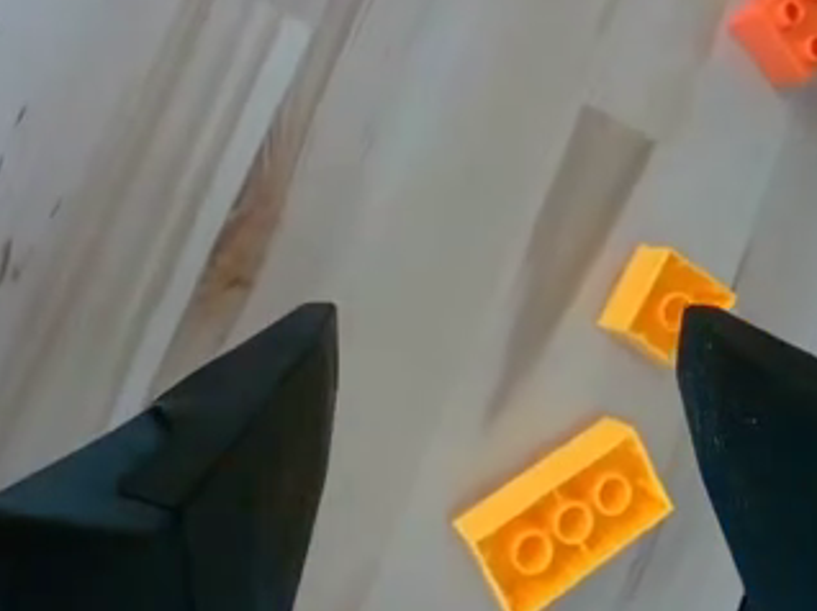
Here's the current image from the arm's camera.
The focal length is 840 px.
Question: Where in the image can you see a yellow block?
Answer: (569,514)

